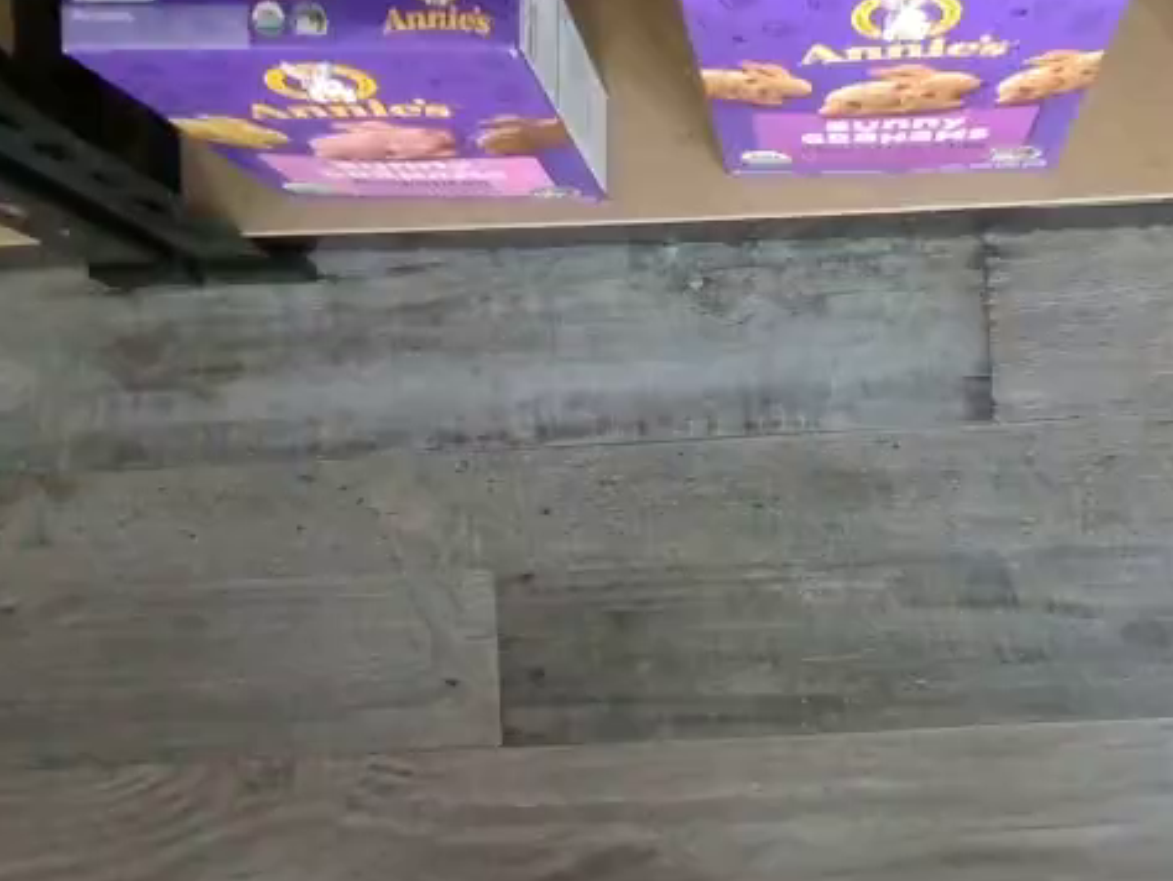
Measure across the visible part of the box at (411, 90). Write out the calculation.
Actual size ≈ 17.9 cm
Edges: (122, 90), (600, 90)
Size in pixels = 600 - 122 = 478 px
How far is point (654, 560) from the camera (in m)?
0.708
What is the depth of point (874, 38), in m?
0.482
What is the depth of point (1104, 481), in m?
0.698
